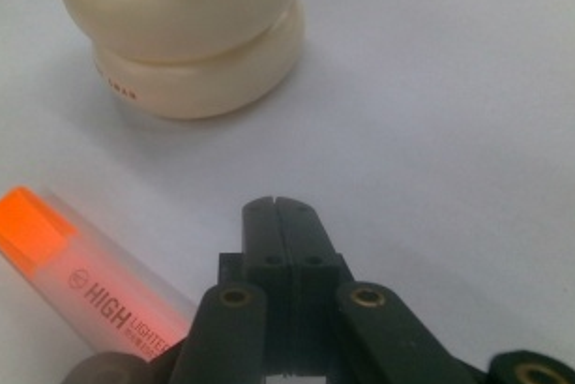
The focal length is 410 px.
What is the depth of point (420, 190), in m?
0.157
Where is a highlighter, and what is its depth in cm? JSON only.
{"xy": [75, 270], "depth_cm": 14.1}
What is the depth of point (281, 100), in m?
0.191
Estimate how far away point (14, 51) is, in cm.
23.9
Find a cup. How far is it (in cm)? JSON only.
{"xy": [188, 45], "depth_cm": 15.1}
